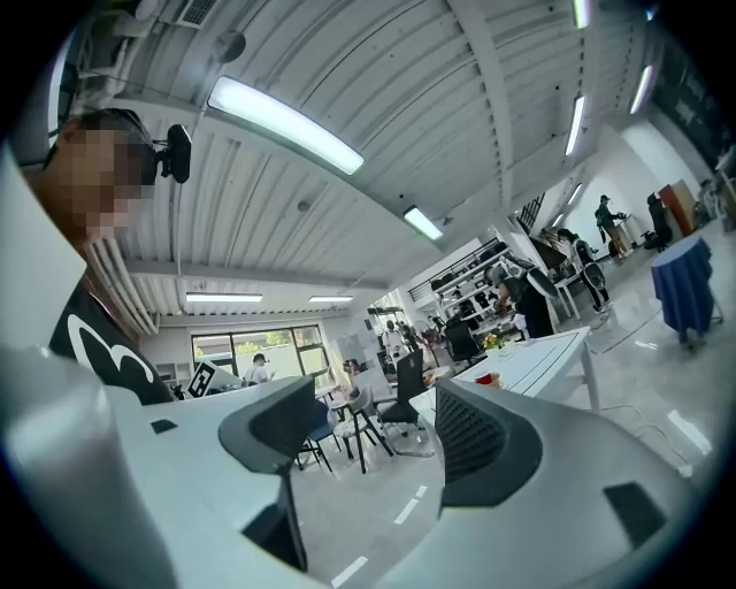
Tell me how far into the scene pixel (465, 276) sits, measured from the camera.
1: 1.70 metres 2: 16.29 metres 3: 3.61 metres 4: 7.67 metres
3: 3.61 metres
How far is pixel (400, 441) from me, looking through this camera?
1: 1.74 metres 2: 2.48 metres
1: 1.74 metres
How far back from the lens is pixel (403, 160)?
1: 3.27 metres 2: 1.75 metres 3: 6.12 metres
2: 1.75 metres
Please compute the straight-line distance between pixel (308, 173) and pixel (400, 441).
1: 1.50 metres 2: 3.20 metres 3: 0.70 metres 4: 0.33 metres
2: 3.20 metres
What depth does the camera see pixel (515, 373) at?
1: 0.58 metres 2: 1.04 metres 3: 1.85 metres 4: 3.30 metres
1: 0.58 metres
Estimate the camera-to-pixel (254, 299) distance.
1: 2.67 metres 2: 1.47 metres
1: 2.67 metres
